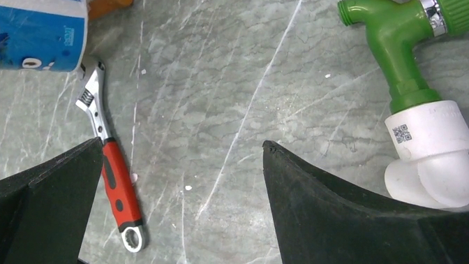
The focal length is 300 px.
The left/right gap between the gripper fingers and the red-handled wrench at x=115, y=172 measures 8.5 cm to the left.
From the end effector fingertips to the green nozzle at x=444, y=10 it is 17.5 cm.
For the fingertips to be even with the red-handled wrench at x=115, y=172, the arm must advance 9.0 cm.
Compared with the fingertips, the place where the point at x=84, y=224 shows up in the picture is lower.
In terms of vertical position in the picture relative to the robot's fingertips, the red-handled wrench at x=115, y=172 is further down.
